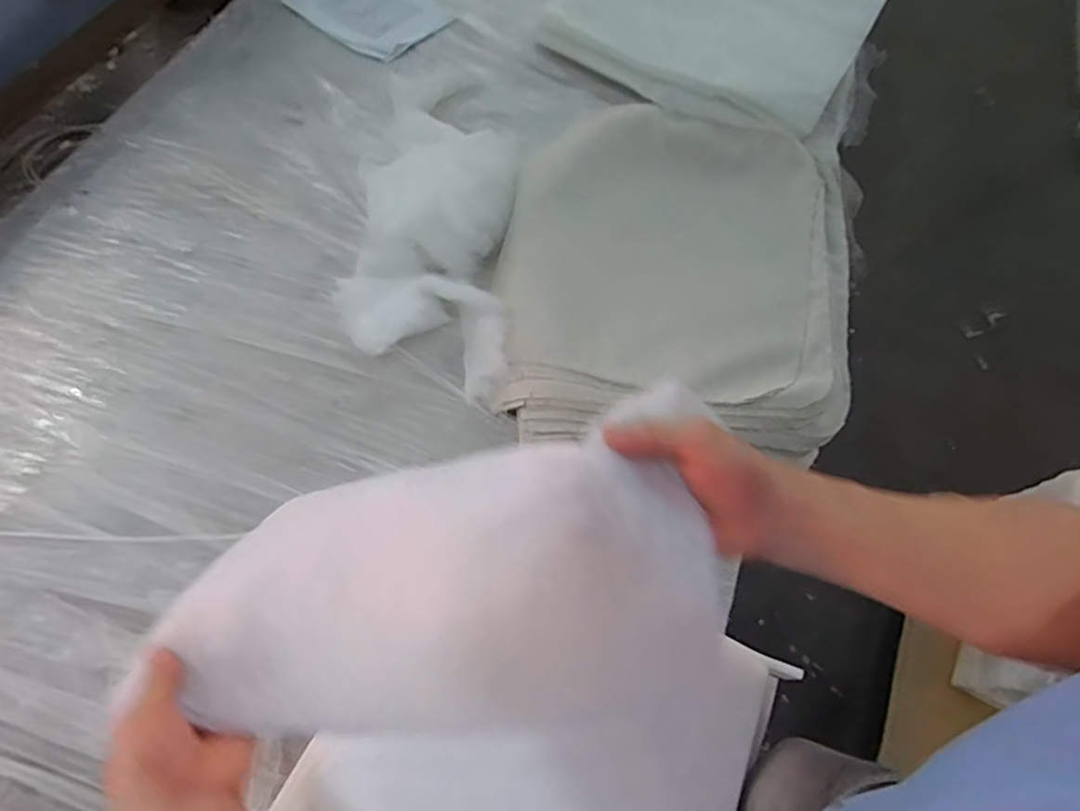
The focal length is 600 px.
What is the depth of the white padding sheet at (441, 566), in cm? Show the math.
Endpoints: (153, 641), (708, 524)
True size ≈ 40.0 cm
Size in pixels = √((708 - 153)² + (641 - 524)²) = 567 px
Depth = focal length × true size / size in pixels = 600 × 40.0 / 567 = 42.3 cm
